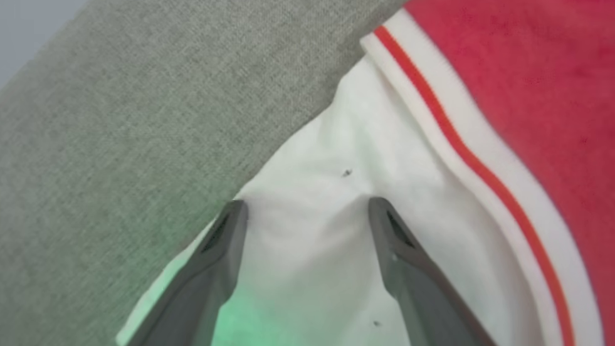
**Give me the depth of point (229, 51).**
about 0.117 meters

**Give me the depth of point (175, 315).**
about 0.064 meters

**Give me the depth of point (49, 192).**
about 0.118 meters

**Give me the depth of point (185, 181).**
about 0.115 meters

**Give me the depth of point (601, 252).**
about 0.093 meters

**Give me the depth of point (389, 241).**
about 0.085 meters

